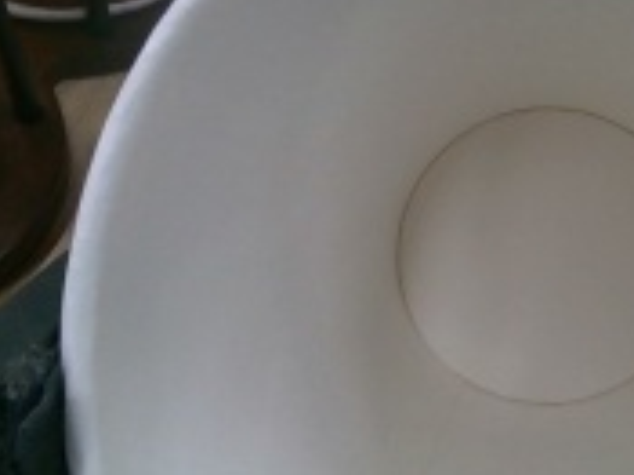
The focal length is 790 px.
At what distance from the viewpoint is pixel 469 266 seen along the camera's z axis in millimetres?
137

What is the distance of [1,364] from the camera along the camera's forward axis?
0.07 m

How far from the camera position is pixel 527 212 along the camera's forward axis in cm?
13.4

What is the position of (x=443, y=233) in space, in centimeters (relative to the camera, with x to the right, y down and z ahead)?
(2.3, -0.1, 13.8)

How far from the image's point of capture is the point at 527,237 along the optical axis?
0.13 m

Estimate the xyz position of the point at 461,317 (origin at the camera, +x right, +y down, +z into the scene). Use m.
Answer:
(0.026, 0.014, 0.138)

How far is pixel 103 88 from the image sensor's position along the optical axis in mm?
265

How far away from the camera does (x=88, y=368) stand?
7.0 centimetres

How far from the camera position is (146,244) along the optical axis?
7.4 centimetres

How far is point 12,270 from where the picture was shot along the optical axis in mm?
226

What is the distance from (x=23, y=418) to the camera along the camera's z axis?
0.07 metres

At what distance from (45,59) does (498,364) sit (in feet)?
0.60

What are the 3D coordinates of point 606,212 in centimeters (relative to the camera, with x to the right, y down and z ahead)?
(4.9, -0.4, 12.9)
